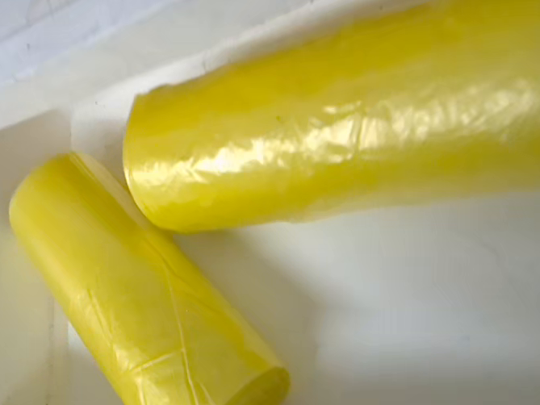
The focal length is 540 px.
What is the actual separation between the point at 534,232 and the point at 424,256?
0.027 metres

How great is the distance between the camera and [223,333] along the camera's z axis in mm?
172

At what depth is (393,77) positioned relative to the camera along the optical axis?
15.0 centimetres

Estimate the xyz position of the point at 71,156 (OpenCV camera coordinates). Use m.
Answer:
(-0.084, -0.018, 0.218)

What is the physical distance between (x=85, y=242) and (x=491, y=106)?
0.131m

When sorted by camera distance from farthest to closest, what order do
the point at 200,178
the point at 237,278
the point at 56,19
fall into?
the point at 237,278 → the point at 200,178 → the point at 56,19

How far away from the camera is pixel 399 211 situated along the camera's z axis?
0.188 meters

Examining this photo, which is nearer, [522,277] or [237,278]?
[522,277]

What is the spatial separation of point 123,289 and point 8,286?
2.78 inches

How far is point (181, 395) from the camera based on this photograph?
15.9cm

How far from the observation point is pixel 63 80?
0.533ft

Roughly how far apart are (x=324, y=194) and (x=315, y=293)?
1.63 inches

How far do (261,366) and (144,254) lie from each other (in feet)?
0.184

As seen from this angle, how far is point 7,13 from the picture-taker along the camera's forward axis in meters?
0.187

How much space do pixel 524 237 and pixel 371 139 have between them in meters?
0.053

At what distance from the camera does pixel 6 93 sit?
16.7cm

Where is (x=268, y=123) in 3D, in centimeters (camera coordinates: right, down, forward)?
(-0.2, -2.1, 16.5)

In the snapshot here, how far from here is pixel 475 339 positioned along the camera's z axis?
17.0 centimetres

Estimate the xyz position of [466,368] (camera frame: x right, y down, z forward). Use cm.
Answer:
(5.3, 4.5, 16.9)

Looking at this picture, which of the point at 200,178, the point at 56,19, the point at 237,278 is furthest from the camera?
the point at 237,278

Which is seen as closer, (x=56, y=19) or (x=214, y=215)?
(x=56, y=19)

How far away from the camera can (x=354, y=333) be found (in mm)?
185
